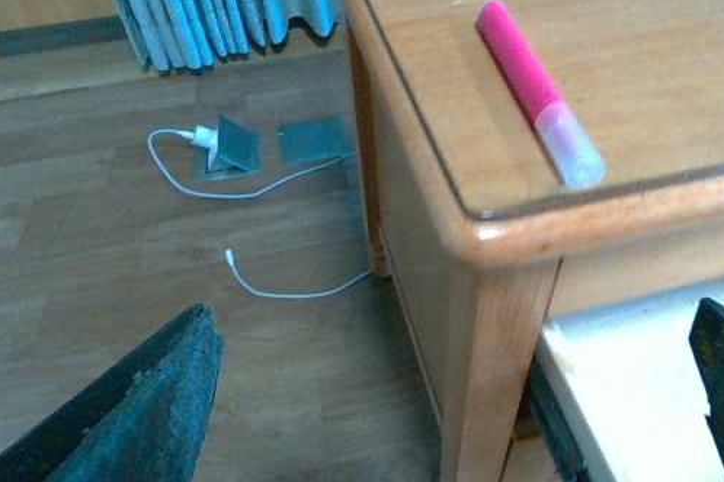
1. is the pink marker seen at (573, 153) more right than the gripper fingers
Yes
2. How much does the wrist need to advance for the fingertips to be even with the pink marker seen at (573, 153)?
12.5 cm
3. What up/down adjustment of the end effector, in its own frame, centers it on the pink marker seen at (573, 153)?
Down 2.5 cm
